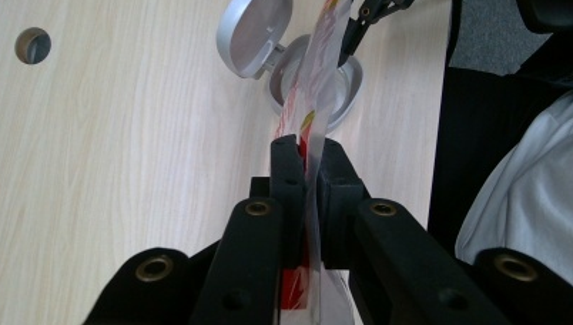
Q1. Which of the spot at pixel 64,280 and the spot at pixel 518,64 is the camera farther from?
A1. the spot at pixel 518,64

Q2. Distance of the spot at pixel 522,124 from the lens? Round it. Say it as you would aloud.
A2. forty-one centimetres

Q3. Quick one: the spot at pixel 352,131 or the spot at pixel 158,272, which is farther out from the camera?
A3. the spot at pixel 352,131

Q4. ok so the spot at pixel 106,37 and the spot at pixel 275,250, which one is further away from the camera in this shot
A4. the spot at pixel 106,37

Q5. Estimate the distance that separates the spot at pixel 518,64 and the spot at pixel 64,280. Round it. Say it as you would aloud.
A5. one hundred nineteen centimetres

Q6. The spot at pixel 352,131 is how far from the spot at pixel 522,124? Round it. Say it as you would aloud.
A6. twenty-four centimetres

